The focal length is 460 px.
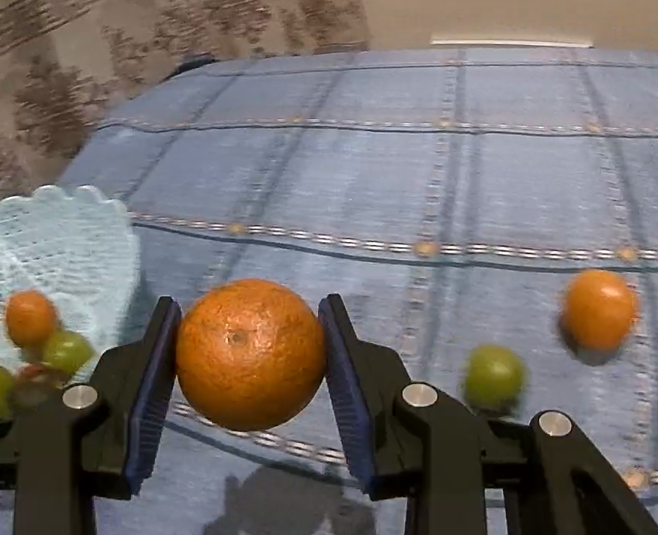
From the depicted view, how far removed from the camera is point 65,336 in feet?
0.751

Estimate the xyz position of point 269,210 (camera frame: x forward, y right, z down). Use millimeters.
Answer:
(313, -41, -39)

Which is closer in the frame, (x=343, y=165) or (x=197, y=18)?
(x=343, y=165)

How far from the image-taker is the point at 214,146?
1.246 ft

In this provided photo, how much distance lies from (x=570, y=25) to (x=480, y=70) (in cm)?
72.3

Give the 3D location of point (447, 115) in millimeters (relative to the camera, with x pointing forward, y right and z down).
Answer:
(355, 100, -120)

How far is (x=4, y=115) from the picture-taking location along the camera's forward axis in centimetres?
39.8

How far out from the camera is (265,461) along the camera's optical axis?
0.661 ft

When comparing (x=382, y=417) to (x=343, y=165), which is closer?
(x=382, y=417)

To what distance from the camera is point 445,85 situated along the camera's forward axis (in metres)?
0.394

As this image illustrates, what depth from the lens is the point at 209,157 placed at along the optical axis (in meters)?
0.369

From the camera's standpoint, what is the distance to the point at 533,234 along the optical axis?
259mm

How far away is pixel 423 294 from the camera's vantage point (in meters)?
0.251

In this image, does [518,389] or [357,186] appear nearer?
[518,389]

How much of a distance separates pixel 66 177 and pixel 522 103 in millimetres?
434

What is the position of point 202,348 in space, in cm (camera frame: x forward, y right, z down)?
(9.9, -2.8, 1.8)

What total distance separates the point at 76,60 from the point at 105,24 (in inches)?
4.44

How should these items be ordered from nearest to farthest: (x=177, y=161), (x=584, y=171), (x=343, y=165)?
(x=584, y=171) → (x=343, y=165) → (x=177, y=161)

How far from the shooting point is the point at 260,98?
42.7cm

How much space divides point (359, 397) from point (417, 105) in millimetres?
339

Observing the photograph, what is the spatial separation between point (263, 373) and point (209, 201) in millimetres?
254

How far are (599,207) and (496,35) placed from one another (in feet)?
2.926

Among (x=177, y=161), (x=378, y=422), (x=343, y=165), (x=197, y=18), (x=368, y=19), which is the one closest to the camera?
(x=378, y=422)
